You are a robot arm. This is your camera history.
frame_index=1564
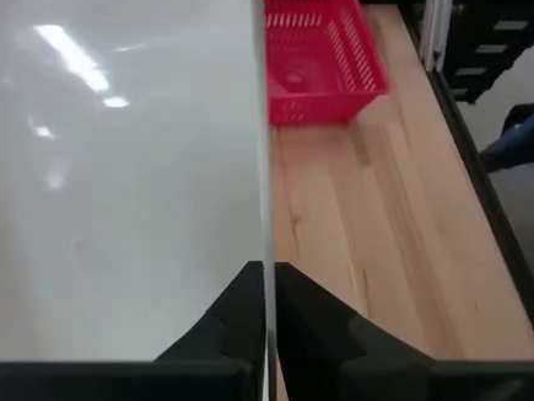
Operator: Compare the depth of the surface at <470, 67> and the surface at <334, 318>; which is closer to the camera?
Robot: the surface at <334, 318>
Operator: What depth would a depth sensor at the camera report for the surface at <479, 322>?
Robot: I'd say 34.0 cm.
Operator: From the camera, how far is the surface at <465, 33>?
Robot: It's roughly 55.7 cm from the lens.
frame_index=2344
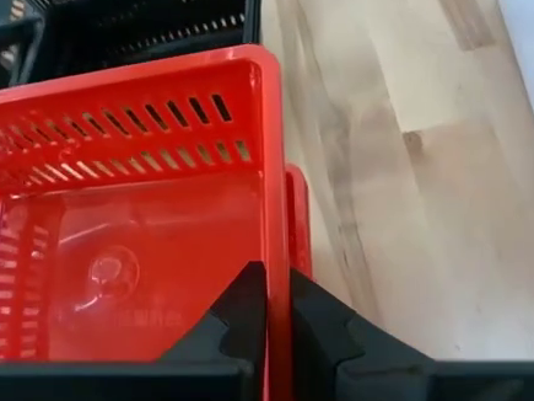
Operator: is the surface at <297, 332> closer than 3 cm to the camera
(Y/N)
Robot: N.
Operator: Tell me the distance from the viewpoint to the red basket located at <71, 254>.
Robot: Around 15.9 cm.
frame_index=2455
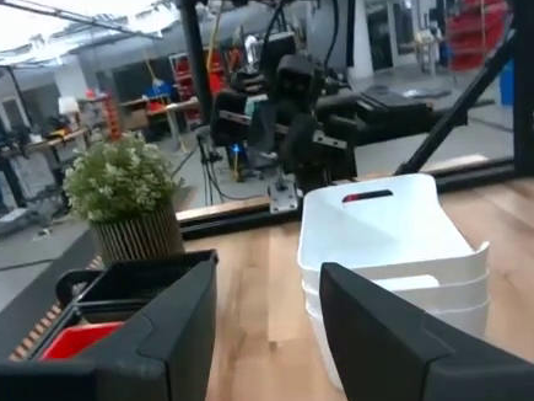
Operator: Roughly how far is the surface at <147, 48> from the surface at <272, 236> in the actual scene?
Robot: Around 482.0 cm, point to point.
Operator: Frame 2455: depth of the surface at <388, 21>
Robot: Looks like 423.5 cm.
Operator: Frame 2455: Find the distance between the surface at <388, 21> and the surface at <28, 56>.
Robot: Just about 411.6 cm.
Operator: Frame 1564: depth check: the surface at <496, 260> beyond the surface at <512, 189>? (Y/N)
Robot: N.
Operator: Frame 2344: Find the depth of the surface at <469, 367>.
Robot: 3.7 cm from the camera.
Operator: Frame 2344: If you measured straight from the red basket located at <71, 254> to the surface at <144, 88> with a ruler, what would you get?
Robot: About 8.6 cm apart.
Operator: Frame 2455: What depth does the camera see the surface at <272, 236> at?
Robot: About 68.4 cm from the camera.
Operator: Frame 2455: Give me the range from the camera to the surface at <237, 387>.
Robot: Its depth is about 37.3 cm.
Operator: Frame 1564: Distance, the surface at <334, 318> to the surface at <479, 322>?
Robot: ~32.3 cm
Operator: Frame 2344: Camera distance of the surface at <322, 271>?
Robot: About 21.2 cm from the camera.
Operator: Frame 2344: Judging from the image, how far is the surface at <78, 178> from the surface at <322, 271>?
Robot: It comes to 12.9 cm.
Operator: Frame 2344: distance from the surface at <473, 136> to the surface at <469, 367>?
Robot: 21.0 cm
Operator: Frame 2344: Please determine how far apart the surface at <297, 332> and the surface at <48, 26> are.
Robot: Estimated: 28.9 cm.
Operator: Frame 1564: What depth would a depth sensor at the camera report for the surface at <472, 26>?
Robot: Its depth is about 54.9 cm.
